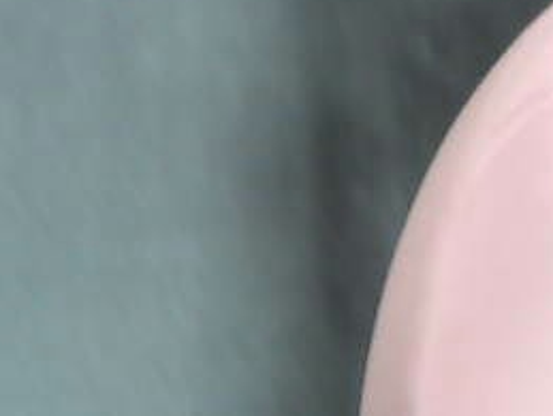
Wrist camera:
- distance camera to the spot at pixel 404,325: 11.5 cm
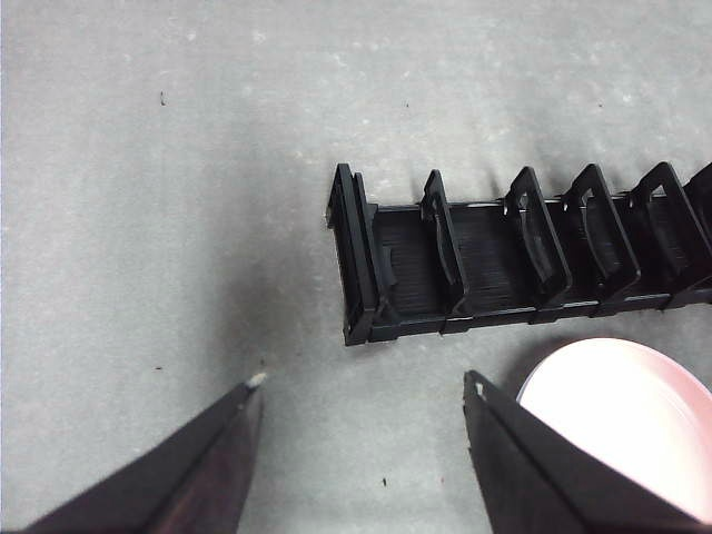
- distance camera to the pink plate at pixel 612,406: 42.0 cm
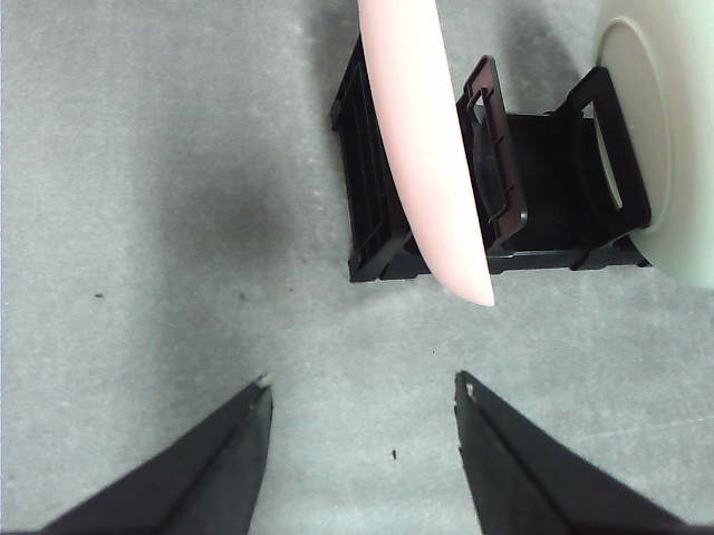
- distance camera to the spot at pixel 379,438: 28.9 cm
